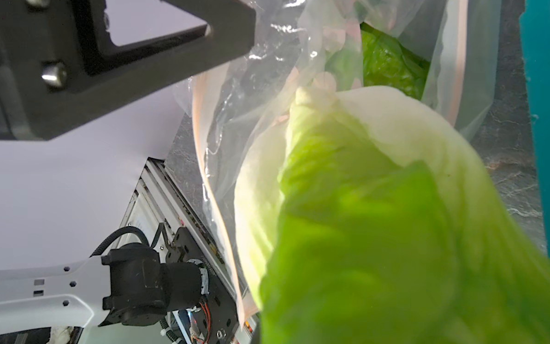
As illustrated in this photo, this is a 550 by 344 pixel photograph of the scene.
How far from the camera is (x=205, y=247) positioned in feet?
1.62

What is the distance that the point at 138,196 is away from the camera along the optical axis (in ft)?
2.22

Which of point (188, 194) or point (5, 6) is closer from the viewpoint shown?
point (5, 6)

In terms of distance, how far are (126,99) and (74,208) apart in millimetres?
660

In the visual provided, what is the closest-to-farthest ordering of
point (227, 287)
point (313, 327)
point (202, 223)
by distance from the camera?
point (313, 327), point (227, 287), point (202, 223)

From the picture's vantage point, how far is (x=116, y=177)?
0.65 meters

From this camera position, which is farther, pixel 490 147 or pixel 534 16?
pixel 490 147

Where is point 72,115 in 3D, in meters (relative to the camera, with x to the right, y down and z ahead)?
(-0.055, -0.014, 0.085)

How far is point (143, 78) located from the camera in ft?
0.32

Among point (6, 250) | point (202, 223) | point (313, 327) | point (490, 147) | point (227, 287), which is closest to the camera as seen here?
point (313, 327)

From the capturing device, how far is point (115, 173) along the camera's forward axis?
2.128 ft

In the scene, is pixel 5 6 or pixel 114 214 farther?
pixel 114 214

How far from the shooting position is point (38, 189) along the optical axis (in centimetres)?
58.3

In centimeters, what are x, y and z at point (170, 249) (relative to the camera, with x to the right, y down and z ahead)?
(-17.9, 12.4, 54.0)

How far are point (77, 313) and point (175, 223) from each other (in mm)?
232

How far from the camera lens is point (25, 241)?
24.51 inches

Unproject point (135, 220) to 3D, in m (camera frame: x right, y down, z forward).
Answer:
(-0.297, 0.094, 0.669)

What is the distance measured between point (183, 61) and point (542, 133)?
0.17 metres

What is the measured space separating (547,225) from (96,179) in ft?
2.27

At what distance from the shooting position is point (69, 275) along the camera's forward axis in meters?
0.35

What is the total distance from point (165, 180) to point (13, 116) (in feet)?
1.88

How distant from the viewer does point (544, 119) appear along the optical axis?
0.15 meters
